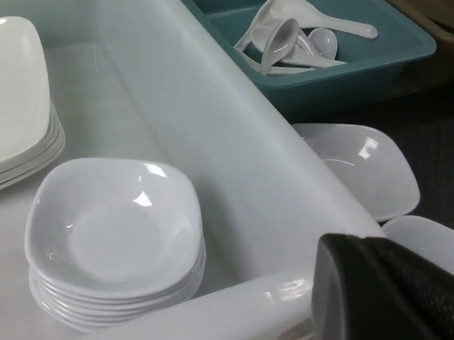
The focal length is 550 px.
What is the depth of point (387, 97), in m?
0.646
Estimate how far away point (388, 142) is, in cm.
54.2
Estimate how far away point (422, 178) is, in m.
0.549
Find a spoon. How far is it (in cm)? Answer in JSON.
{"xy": [323, 37], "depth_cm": 69.6}
